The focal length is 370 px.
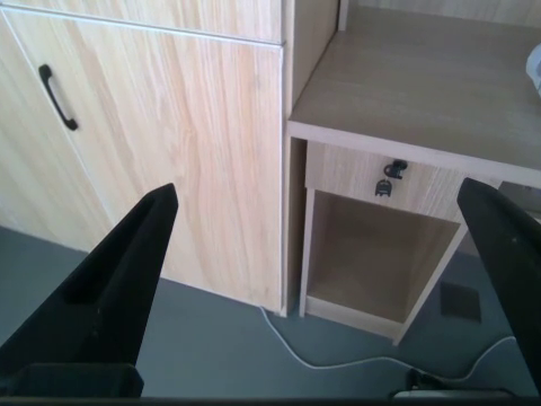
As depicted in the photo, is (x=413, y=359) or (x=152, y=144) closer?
(x=152, y=144)

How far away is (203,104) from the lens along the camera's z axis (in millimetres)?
549

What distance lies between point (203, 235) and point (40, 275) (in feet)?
2.06

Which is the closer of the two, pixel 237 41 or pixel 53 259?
pixel 237 41

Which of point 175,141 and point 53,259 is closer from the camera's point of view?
point 175,141

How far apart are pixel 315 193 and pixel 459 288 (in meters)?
0.66

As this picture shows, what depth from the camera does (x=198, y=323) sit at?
3.291 feet

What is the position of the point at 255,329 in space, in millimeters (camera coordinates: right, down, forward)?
(-41, 345, 991)

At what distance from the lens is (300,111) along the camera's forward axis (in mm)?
546

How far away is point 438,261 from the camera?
68.6 cm

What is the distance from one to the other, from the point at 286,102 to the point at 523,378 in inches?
36.58

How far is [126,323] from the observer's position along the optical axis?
9.3 centimetres

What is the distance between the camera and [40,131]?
27.96 inches

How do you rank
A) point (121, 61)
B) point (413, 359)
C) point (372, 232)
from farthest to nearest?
1. point (372, 232)
2. point (413, 359)
3. point (121, 61)

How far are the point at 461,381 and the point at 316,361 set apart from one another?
0.37 m

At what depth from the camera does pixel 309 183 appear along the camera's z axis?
62.1 centimetres

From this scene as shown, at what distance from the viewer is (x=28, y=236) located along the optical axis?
1.18 metres

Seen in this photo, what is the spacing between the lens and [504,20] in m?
0.71

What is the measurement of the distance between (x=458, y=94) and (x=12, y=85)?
2.418 ft

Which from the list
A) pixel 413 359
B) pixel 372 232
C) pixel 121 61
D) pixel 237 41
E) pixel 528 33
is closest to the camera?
pixel 237 41

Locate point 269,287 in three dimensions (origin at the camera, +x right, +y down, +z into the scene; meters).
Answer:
(-0.001, 0.202, 0.877)

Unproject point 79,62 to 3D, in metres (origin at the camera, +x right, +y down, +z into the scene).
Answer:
(-0.285, -0.209, 0.561)

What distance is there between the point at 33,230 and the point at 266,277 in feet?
2.30
